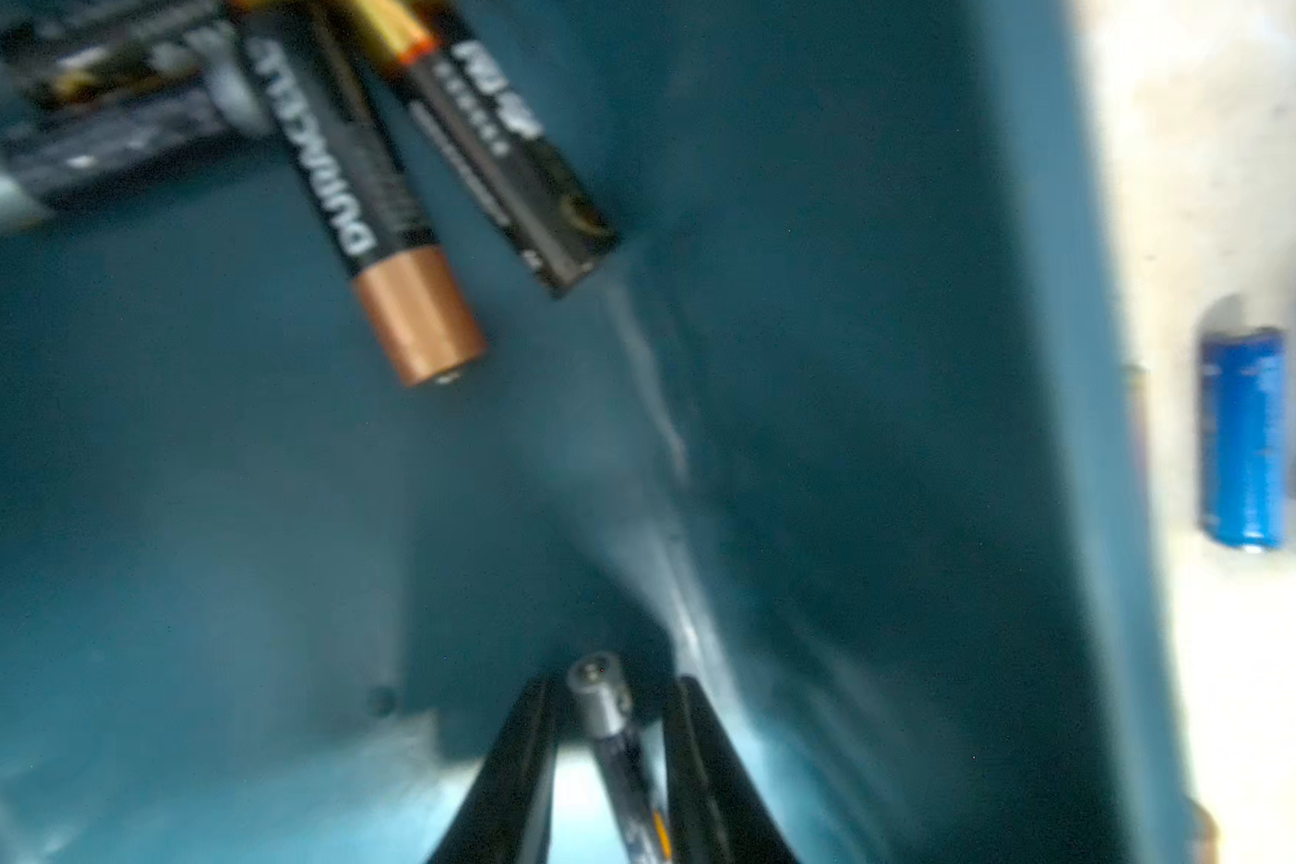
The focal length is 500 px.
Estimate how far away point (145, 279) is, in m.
0.076
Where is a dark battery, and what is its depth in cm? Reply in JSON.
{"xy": [71, 161], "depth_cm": 6.8}
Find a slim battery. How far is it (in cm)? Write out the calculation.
Position in the image: (310, 87)
Edge pixels: (318, 211), (402, 171)
Apparent size = √((402 − 318)² + (211 − 171)²) = 93 px
Physical size ≈ 1.2 cm
Distance = focal length × physical size ÷ apparent size = 500 × 1.2 ÷ 93 = 6.5 cm
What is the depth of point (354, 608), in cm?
8.7
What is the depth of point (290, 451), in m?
0.082
